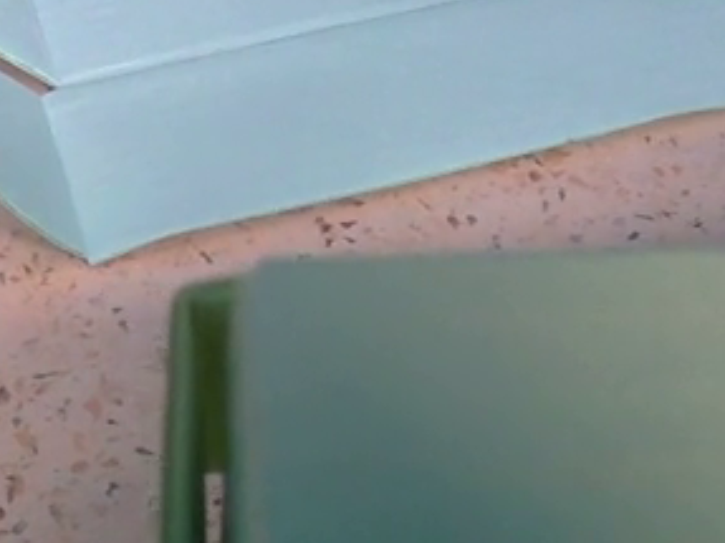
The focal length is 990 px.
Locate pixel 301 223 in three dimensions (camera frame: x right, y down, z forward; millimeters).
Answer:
(-11, -8, 177)

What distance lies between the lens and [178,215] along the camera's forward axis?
0.564 feet

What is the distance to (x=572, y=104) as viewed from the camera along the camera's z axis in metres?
0.198

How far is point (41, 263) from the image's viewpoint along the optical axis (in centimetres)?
16.6

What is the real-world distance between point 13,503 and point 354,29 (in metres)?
0.116

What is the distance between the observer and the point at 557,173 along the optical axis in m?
0.189

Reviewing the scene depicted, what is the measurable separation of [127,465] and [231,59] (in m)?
0.087

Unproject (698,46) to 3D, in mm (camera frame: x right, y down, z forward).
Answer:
(64, -43, 210)

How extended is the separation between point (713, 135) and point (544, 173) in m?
0.035

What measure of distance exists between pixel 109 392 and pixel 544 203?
0.277 ft

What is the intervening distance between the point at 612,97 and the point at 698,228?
0.104 feet

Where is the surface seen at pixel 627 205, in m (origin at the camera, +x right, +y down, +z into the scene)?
(0.046, -0.011, 0.186)

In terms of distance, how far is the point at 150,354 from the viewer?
0.157 meters

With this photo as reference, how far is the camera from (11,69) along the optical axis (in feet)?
0.622

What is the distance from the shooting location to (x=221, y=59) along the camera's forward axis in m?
0.196

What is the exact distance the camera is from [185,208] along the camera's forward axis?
0.173 metres

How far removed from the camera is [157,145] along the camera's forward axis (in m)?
0.181

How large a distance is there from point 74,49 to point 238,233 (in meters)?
0.055
